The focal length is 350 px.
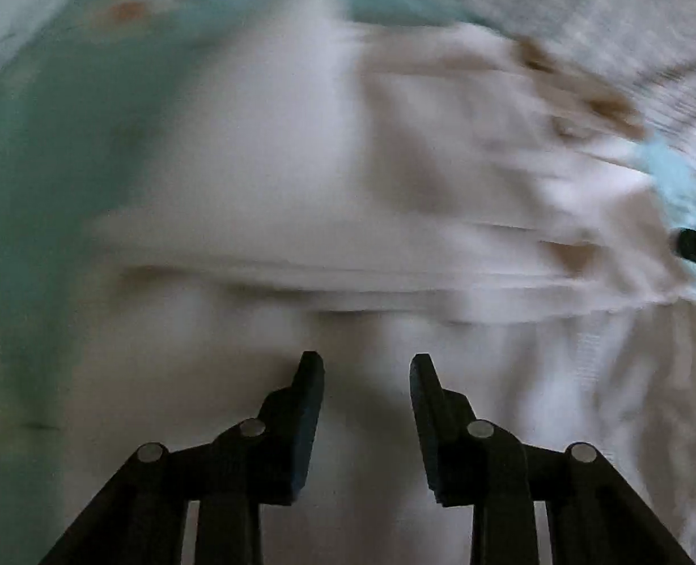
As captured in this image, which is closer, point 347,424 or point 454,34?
point 347,424

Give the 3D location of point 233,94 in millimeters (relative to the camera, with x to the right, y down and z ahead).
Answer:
(-66, -105, 170)

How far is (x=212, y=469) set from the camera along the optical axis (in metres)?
0.066

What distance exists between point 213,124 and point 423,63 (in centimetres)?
18.5

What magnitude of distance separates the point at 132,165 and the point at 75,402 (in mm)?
107

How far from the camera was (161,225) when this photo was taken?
0.130 m

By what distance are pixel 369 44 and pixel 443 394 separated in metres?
0.260

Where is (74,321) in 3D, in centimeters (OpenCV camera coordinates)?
(-10.2, 1.5, 10.0)

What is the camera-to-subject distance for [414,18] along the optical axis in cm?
28.9

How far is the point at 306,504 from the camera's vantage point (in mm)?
108

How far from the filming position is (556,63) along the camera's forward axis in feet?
0.939

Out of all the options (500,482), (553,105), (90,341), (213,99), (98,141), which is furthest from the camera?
(553,105)

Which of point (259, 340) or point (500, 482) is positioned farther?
point (259, 340)

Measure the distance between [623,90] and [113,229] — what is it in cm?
71.3

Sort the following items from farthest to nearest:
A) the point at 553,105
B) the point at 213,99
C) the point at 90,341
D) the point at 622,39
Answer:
1. the point at 622,39
2. the point at 553,105
3. the point at 213,99
4. the point at 90,341

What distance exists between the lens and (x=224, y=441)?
2.93 inches

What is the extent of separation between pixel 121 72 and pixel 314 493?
0.251 m

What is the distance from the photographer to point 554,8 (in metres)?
0.310

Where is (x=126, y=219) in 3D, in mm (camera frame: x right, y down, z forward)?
(-93, -26, 124)

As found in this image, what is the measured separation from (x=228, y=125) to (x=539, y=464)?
7.45 inches

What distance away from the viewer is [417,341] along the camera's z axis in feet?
0.466

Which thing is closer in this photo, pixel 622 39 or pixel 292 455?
pixel 292 455

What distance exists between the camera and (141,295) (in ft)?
0.385
